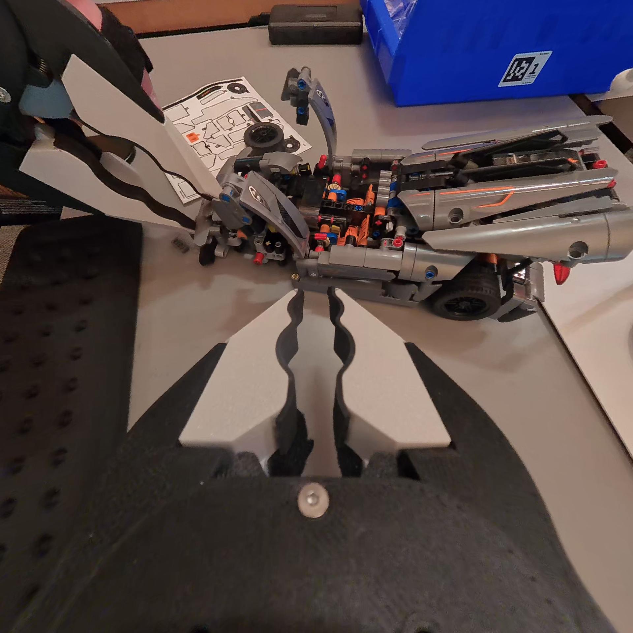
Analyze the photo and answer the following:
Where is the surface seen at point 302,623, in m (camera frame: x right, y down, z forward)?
(-0.002, 0.043, 0.037)

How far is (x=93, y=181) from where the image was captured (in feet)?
0.52

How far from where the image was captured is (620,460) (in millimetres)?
172

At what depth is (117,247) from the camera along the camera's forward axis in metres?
0.22

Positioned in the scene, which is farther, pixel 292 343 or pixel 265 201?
pixel 265 201

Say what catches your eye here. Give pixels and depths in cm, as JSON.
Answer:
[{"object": "blue bin", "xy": [462, 51], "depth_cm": 27.1}, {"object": "table", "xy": [212, 308], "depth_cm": 22.0}, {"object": "sticker sheet", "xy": [219, 126], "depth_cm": 30.8}, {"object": "loose black wheel", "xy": [263, 135], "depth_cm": 28.4}, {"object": "part-built grey lego car", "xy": [411, 219], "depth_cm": 17.9}]

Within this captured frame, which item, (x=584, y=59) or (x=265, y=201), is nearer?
(x=265, y=201)

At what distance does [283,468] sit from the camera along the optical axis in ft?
0.57

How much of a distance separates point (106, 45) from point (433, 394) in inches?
8.03

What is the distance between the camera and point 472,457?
0.06 metres

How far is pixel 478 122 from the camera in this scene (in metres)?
0.31

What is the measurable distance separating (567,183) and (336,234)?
130 mm

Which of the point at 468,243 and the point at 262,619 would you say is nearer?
the point at 262,619

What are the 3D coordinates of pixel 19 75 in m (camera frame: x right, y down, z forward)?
(-0.133, -0.108, 0.119)

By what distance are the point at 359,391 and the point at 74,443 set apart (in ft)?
0.63

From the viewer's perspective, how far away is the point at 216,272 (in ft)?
0.77

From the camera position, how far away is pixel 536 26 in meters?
0.26

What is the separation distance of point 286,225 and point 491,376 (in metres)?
0.18
